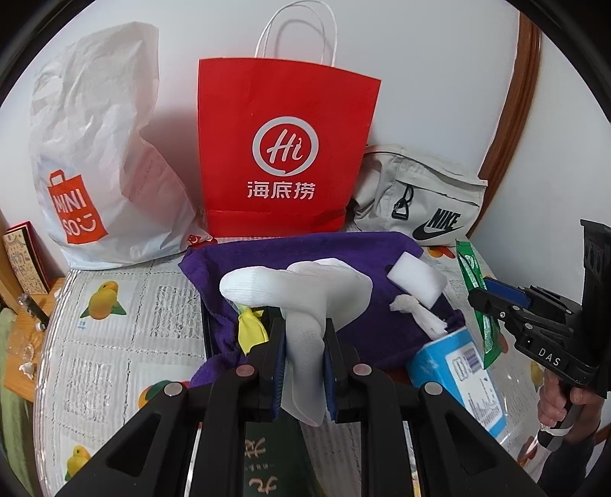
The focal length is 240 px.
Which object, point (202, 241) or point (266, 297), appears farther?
point (202, 241)

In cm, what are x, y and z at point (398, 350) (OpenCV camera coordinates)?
(12.4, 10.9, 27.0)

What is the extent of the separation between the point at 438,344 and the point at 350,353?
19.6 cm

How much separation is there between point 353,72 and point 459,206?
337 millimetres

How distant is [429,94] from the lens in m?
0.34

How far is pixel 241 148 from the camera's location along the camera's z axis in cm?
26.4

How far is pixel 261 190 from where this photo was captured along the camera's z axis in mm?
316

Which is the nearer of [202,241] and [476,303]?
[476,303]

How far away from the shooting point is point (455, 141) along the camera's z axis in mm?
434

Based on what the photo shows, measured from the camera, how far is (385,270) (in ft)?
1.21

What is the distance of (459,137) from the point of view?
42.6 cm

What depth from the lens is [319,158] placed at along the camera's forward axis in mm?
293

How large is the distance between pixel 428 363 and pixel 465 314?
20.0 centimetres

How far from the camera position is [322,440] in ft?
0.63

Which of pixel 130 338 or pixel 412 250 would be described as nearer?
pixel 130 338

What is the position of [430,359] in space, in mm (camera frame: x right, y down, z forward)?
(139, 101, 212)

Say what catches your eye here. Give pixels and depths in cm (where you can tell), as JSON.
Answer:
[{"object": "white sock", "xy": [306, 302], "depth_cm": 11.3}, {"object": "white Miniso bag", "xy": [103, 153]}, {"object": "red paper bag", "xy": [283, 153], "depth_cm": 27.8}, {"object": "blue-white box", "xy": [458, 378], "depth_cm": 19.3}, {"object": "fruit-print tablecloth", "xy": [115, 325], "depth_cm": 22.5}, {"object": "knotted white cloth", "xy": [424, 314], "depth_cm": 28.2}]

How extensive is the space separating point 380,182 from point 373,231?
0.09m
